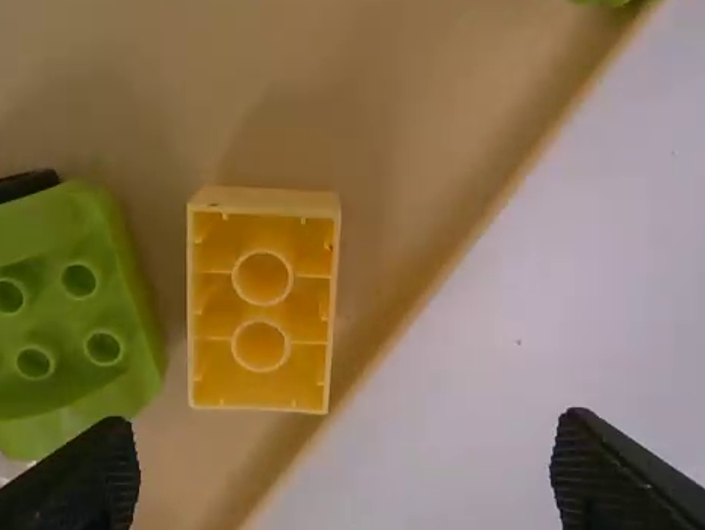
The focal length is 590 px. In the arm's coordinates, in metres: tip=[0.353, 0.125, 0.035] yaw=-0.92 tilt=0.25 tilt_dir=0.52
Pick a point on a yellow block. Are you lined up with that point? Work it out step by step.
Yellow block: pixel (260, 300)
Going straight down, the gripper lands at: (342, 341)
Offset right in the image ≈ -0.018 m
Offset up in the image ≈ 0.011 m
Image right, in the arm's axes = (cos(yaw), sin(yaw)) = (cos(-0.92), sin(-0.92)) = (0.606, -0.796)
Image up, in the arm's axes = (-sin(yaw), cos(yaw)) = (0.796, 0.606)
Move = offset right × image right + offset up × image up = -0.018 × (0.606, -0.796) + 0.011 × (0.796, 0.606) = (-0.002, 0.021) m
Goal = tip + move = (0.353, 0.125) + (-0.002, 0.021) = (0.351, 0.146) m
Distance to move = √((-0.002)² + 0.021²) = 0.021 m
Lined up (within 0.02 m)? 0.021 ≥ 0.02, so no
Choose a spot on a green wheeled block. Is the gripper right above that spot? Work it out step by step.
Green wheeled block: pixel (8, 317)
Going straight down, the gripper lands at: (342, 341)
Offset right in the image ≈ -0.073 m
Offset up in the image ≈ 0.008 m
Image right, in the arm's axes = (cos(yaw), sin(yaw)) = (cos(-0.92), sin(-0.92)) = (0.606, -0.796)
Image up, in the arm's axes = (-sin(yaw), cos(yaw)) = (0.796, 0.606)
Move = offset right × image right + offset up × image up = -0.073 × (0.606, -0.796) + 0.008 × (0.796, 0.606) = (-0.038, 0.063) m
Goal = tip + move = (0.353, 0.125) + (-0.038, 0.063) = (0.315, 0.188) m
Distance to move = √((-0.038)² + 0.063²) = 0.074 m
Lined up (within 0.02 m)? 0.074 ≥ 0.02, so no
